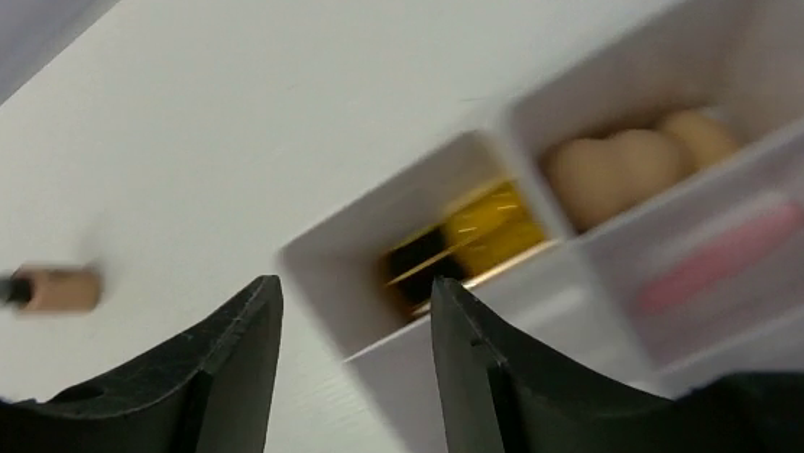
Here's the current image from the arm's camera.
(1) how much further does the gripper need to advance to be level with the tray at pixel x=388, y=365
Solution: 21 mm
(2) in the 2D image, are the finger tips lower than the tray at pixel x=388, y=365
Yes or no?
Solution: no
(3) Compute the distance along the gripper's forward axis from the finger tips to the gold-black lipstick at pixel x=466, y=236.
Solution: 81 mm
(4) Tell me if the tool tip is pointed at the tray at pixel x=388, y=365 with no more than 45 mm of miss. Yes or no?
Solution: no
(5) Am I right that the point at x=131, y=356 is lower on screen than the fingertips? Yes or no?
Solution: yes
